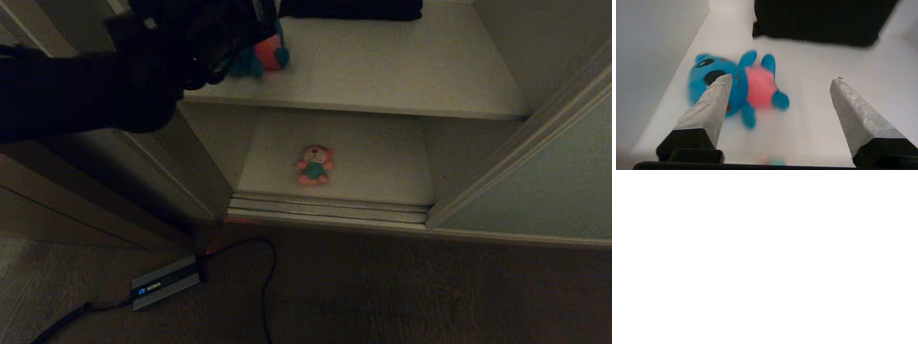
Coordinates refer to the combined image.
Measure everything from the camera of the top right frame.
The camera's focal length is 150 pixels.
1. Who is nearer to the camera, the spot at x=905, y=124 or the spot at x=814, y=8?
The spot at x=905, y=124
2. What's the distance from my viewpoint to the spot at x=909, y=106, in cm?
37.5 centimeters
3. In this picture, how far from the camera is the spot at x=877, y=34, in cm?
54.4 centimeters
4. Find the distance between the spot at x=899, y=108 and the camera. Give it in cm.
36.6 centimeters
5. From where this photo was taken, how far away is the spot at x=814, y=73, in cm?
42.8 centimeters
